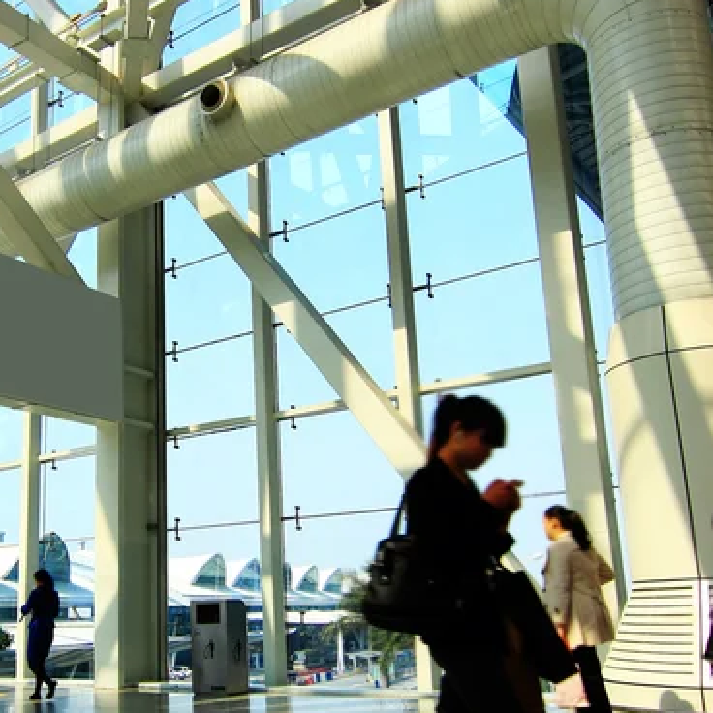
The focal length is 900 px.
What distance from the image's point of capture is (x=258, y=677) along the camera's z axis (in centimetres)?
1181

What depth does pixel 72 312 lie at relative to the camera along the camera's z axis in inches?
407

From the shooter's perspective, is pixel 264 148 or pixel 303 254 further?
pixel 303 254

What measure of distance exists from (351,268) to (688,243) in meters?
5.38

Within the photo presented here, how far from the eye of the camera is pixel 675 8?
305 inches

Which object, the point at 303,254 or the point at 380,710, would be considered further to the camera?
the point at 303,254

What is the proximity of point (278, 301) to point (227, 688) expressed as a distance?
481cm

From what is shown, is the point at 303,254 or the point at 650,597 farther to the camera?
the point at 303,254

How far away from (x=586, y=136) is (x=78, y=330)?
6.94m

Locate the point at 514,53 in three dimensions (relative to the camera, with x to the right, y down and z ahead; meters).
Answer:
(1.57, -3.02, 9.20)

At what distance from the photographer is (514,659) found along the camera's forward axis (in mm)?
2625

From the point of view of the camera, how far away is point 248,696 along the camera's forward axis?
406 inches

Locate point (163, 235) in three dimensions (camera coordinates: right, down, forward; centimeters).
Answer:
(-308, -193, 1430)

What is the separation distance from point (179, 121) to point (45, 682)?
7.40 m

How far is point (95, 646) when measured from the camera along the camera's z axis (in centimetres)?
1227

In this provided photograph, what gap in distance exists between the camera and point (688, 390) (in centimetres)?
686

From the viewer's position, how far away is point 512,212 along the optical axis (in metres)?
10.8

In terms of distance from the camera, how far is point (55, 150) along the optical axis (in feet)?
48.5

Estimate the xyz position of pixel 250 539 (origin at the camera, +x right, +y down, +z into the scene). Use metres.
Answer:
(-1.45, 2.51, 12.16)

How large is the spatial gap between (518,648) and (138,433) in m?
11.3

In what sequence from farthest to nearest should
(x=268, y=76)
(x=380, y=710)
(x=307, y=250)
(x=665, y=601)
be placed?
1. (x=307, y=250)
2. (x=268, y=76)
3. (x=380, y=710)
4. (x=665, y=601)

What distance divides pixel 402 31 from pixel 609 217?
3.07 metres

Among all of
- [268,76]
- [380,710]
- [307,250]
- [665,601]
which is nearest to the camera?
[665,601]
